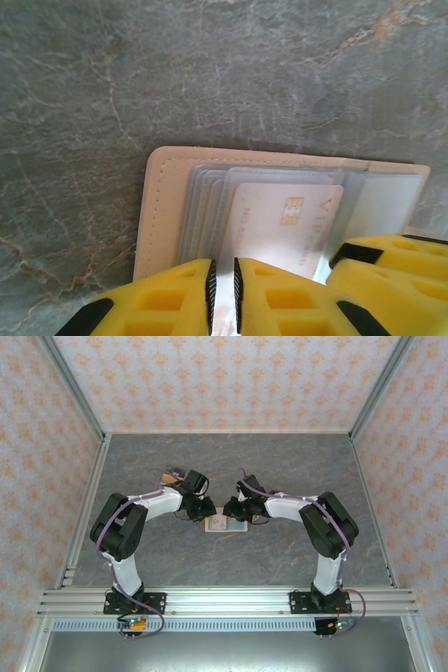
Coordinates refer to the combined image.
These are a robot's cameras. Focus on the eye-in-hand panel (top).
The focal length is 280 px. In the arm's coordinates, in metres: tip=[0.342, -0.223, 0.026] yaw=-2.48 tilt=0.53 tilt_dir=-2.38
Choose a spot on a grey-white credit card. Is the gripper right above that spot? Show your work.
Grey-white credit card: at (280, 224)
Where the gripper would land: (214, 257)
Gap right in the picture ≈ 0.030 m
Gap up in the picture ≈ 0.004 m
Picture right, in the arm's axes = (cos(yaw), sin(yaw)) = (cos(-2.48), sin(-2.48)) = (-0.789, -0.614)
Picture up, in the arm's axes = (-sin(yaw), cos(yaw)) = (0.614, -0.789)
Move = gap right × picture right + gap up × picture up = 0.030 × (-0.789, -0.614) + 0.004 × (0.614, -0.789) = (-0.021, -0.022) m
Target = tip + move = (0.342, -0.223) + (-0.021, -0.022) = (0.321, -0.245) m
Distance to move = √((-0.021)² + (-0.022)²) = 0.030 m
Lined up (within 0.02 m)? 0.030 ≥ 0.02, so no
